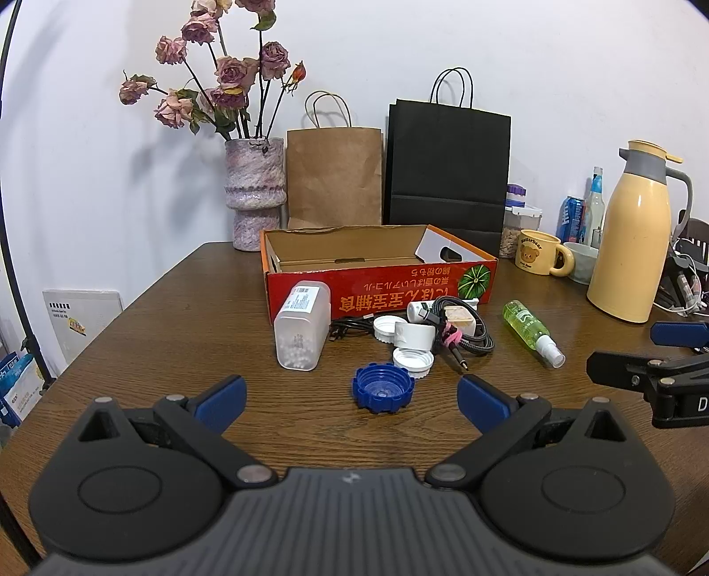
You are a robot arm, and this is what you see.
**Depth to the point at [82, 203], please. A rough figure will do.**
Depth: 0.71 meters.

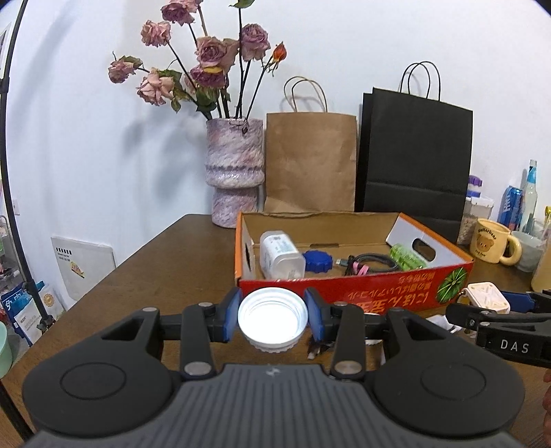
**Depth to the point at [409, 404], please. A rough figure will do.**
Depth: 0.04 meters.

